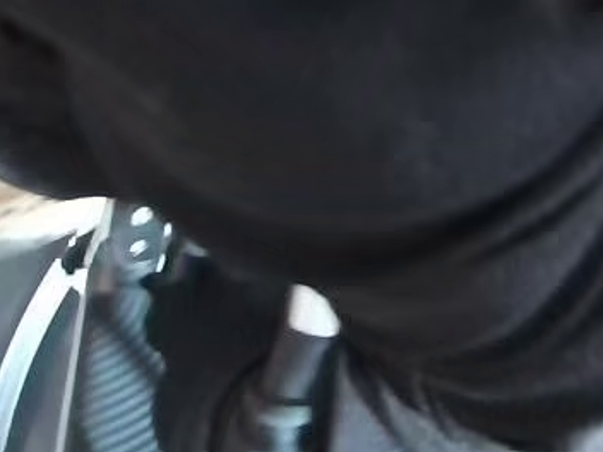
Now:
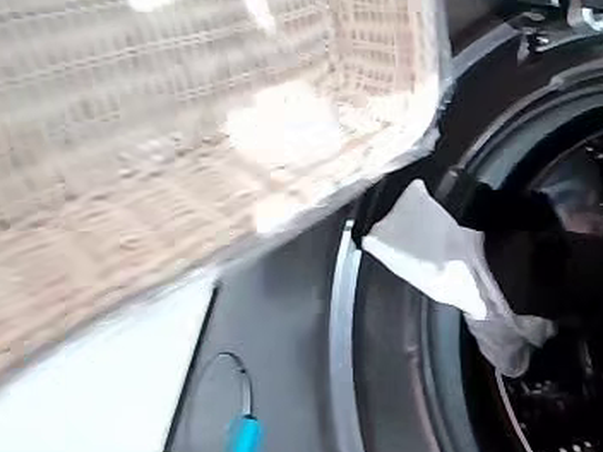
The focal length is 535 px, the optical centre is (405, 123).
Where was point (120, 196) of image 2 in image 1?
out of view
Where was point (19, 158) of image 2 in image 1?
out of view
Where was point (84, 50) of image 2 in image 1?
out of view
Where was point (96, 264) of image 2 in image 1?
out of view
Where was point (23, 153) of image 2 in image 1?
out of view
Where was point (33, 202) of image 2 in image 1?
out of view
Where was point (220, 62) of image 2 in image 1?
out of view
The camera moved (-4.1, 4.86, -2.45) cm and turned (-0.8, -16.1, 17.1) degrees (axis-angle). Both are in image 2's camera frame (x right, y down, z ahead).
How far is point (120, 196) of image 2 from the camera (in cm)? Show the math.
In image 1: out of view, so can't triangulate
Estimated depth ≈ 27.1 cm
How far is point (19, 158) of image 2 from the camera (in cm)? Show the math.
In image 1: out of view, so can't triangulate
Estimated depth ≈ 24.3 cm
